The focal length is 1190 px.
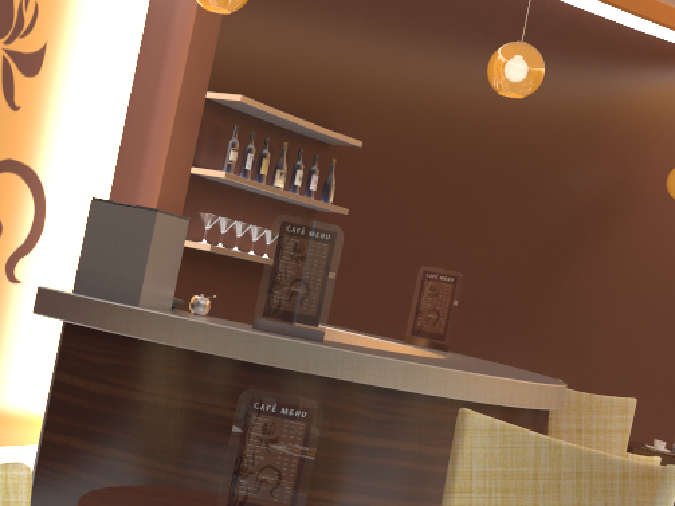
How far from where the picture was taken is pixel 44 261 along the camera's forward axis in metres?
6.96

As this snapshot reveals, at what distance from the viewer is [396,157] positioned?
27.5 ft

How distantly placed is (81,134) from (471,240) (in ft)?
10.5

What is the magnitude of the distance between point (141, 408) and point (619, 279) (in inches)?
256

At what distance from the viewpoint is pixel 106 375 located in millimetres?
3969

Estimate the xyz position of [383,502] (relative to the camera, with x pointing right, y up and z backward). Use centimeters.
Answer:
(16, -86, -411)

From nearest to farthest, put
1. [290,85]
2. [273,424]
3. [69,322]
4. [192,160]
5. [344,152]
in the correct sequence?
[273,424] < [69,322] < [192,160] < [290,85] < [344,152]

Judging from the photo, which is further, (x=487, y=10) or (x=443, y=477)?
(x=487, y=10)

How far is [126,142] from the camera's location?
26.1 ft

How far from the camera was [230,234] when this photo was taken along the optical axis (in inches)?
285

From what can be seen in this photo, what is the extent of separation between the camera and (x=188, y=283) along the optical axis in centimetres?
699

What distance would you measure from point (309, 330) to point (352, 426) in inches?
14.8

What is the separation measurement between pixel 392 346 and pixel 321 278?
1.80 meters

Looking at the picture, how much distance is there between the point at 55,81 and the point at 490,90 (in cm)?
347

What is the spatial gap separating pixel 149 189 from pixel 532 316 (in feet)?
10.7

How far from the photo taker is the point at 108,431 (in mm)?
3951

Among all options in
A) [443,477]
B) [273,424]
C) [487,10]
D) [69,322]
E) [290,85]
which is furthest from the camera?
[487,10]

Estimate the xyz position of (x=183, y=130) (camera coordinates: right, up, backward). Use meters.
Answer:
(-0.90, 0.71, -6.92)

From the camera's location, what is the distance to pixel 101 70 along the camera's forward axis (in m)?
7.16

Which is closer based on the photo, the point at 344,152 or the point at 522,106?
the point at 344,152

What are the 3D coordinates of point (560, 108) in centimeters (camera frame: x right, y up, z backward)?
(170, 111, -931)

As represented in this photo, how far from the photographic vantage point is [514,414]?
4541mm

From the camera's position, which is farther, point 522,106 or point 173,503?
point 522,106
